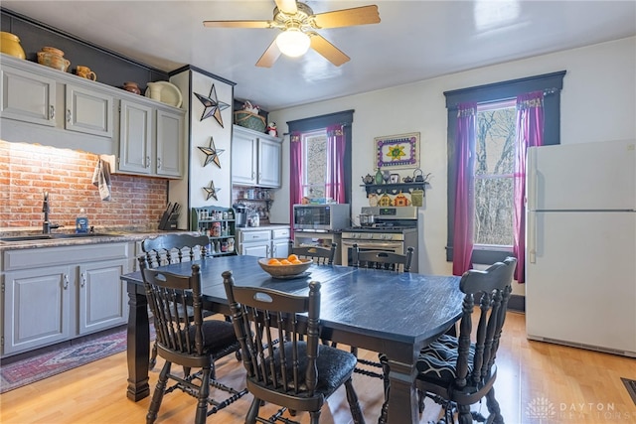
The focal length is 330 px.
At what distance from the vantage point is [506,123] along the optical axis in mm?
3975

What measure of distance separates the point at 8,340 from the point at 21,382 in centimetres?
38

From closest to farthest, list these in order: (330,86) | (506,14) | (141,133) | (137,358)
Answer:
1. (137,358)
2. (506,14)
3. (141,133)
4. (330,86)

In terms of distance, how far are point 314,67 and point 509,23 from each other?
6.52ft

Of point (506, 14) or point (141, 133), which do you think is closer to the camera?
point (506, 14)

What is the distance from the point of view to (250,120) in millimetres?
5035

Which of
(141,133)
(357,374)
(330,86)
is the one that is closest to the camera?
(357,374)

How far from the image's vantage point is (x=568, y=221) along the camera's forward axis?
2.84 metres

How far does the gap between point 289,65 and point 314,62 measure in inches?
12.0

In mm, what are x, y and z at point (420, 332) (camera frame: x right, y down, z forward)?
(363, 424, 1180)

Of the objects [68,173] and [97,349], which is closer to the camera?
[97,349]

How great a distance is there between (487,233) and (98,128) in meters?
4.36

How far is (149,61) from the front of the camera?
380 centimetres

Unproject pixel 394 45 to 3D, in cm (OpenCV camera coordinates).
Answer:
(78, -170, 341)

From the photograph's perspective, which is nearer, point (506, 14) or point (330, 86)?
point (506, 14)

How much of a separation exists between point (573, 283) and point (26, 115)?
4.76m

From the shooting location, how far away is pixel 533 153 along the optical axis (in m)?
2.97

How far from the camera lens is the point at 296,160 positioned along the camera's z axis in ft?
17.8

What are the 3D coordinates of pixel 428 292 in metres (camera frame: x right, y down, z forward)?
(0.57, 0.41, 1.71)

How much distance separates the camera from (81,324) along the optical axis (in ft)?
9.21

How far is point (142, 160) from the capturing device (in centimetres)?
362

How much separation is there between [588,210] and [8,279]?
4.52m

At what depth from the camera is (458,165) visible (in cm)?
408
